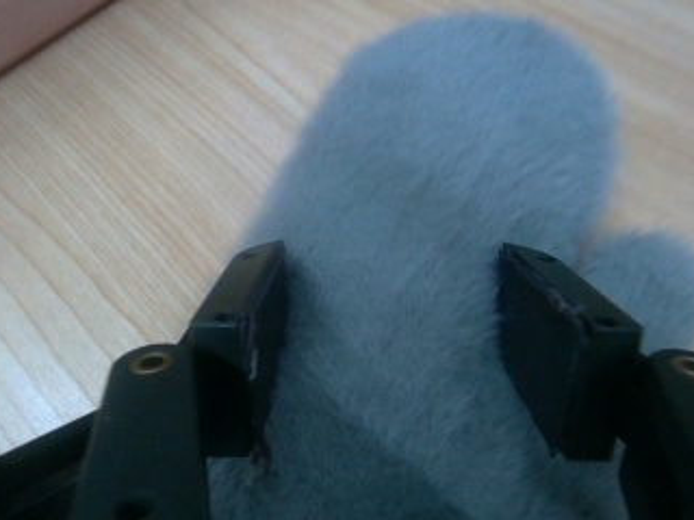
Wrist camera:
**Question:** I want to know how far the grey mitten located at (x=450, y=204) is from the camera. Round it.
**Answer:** About 10 cm.

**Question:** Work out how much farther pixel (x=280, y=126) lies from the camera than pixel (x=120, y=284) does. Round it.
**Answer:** About 2 cm.

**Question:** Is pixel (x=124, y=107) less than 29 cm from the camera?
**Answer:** Yes.

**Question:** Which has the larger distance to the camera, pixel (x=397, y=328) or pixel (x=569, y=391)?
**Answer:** Pixel (x=397, y=328).

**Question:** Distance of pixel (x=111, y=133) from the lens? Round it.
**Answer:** About 15 cm.

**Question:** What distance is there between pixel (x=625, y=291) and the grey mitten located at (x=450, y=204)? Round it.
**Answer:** About 5 cm.

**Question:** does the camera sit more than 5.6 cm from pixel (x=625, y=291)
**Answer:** Yes.

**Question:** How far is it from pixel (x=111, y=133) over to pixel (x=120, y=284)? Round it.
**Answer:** About 6 cm.

